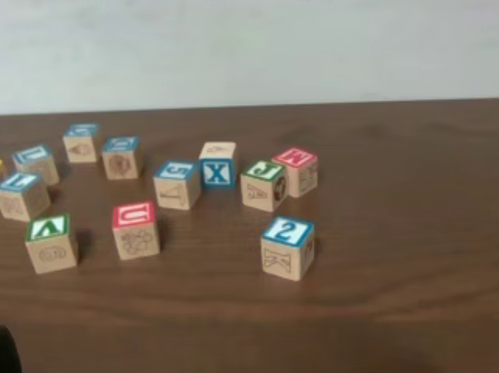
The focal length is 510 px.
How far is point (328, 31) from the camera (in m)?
0.576
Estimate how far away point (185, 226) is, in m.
0.414
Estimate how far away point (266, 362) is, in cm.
29.5
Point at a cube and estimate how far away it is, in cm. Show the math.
Location: (288, 238)
Edge pixels: (288, 218), (288, 278)
Size in pixels = 278 - 218 = 60 px
Physical size ≈ 4.2 cm
Distance from the camera = focal length * physical size / size in pixels = 510 * 4.2 / 60 = 35.7 cm
